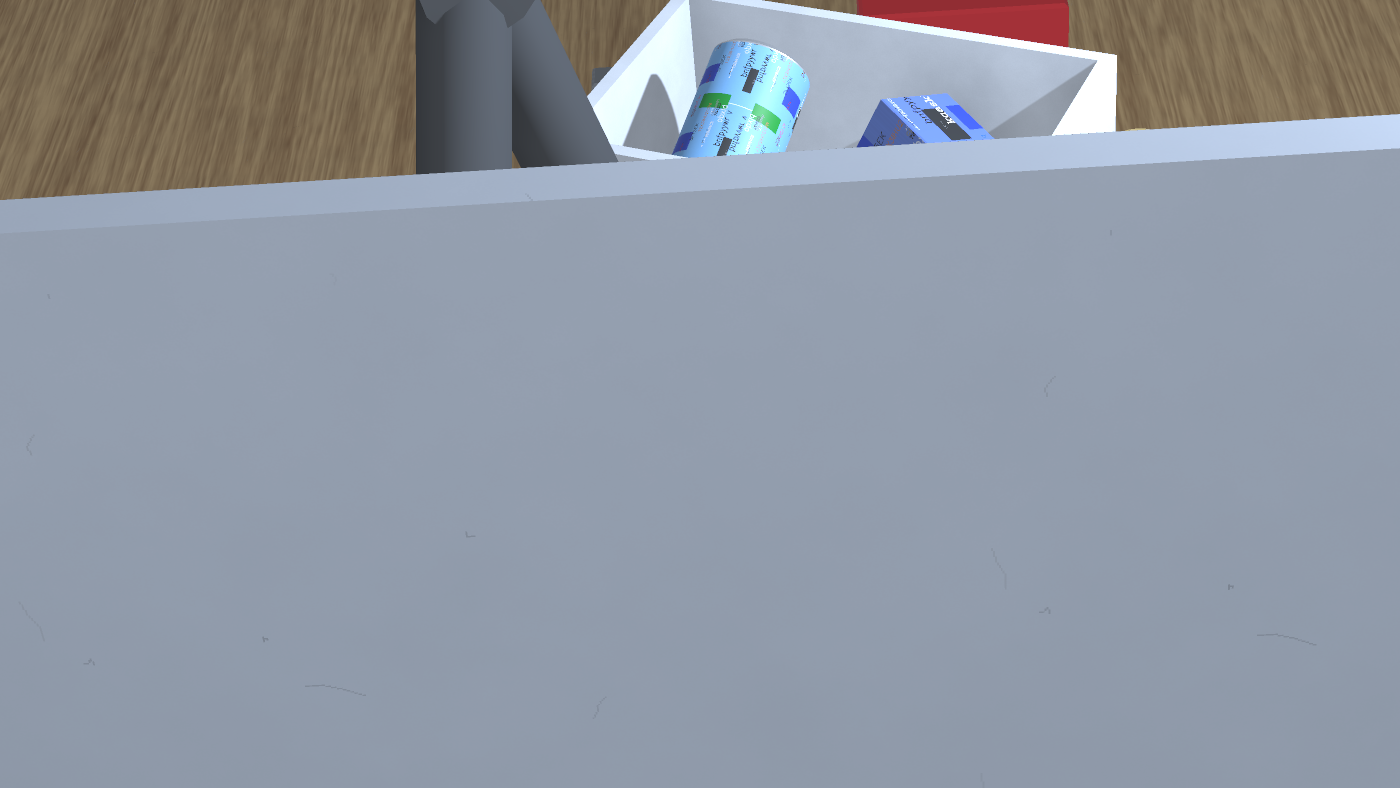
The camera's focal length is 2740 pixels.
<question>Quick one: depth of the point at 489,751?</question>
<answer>1.02 metres.</answer>
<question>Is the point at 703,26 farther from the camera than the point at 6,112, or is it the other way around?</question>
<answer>The point at 6,112.</answer>
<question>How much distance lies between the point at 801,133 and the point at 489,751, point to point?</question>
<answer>0.89 metres.</answer>
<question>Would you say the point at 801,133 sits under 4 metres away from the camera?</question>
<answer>Yes.</answer>
